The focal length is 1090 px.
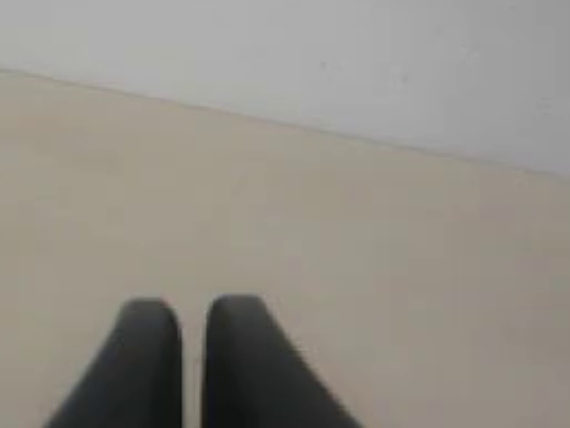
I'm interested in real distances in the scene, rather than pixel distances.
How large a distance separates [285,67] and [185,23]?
69 millimetres

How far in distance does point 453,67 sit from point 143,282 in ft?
0.91

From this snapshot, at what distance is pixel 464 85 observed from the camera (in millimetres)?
694

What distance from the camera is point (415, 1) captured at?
0.66 m

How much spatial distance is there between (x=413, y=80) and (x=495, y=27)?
59mm

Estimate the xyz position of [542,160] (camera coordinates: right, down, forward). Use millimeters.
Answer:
(166, -35, 726)

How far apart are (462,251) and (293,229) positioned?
0.09m

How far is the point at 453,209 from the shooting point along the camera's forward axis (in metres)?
0.65

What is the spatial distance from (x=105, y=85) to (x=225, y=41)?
84 millimetres

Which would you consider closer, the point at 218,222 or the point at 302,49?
the point at 218,222

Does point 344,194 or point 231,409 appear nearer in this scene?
point 231,409

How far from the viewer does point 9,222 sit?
52.7 cm

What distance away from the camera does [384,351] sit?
50.3 centimetres

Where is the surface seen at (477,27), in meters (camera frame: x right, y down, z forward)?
(0.117, -0.114, 0.671)

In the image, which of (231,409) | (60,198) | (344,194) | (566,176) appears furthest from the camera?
(566,176)

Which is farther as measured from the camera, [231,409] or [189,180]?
[189,180]

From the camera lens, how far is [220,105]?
27.52 inches

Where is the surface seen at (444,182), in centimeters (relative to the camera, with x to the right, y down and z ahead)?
(9.7, -2.0, 68.1)

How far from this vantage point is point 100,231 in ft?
1.77

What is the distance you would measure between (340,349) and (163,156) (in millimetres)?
187

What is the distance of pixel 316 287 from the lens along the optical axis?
21.26 inches

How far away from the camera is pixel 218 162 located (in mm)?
636

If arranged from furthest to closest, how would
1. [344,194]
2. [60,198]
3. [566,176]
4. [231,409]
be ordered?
[566,176] → [344,194] → [60,198] → [231,409]
